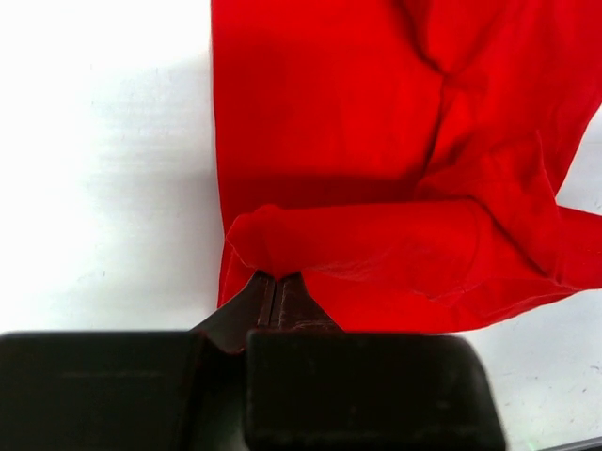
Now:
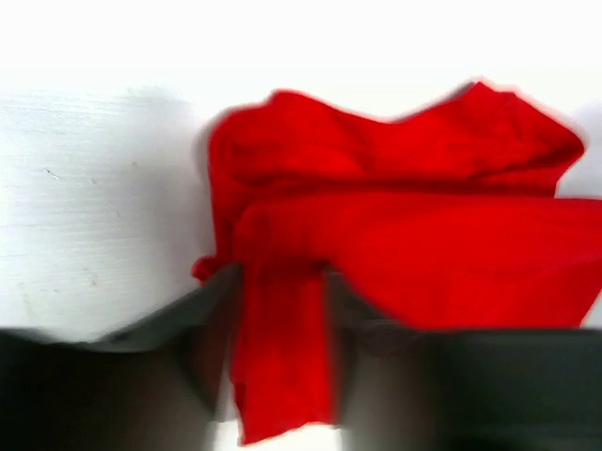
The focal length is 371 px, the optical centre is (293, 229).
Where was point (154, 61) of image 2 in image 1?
out of view
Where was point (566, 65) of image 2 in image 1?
out of view
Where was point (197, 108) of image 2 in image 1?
out of view
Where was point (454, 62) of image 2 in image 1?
out of view
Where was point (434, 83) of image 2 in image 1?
out of view
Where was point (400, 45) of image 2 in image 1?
out of view
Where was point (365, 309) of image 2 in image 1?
on the gripper
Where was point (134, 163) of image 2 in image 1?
out of view
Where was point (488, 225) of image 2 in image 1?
out of view
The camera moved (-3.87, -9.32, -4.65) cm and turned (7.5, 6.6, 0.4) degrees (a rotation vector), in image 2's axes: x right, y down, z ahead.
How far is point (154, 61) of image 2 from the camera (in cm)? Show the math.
Match in image 1: out of view, so can't triangulate
Estimated depth ≈ 16.8 cm
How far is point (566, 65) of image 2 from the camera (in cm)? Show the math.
Match in image 1: out of view, so can't triangulate
Estimated depth ≈ 24.4 cm
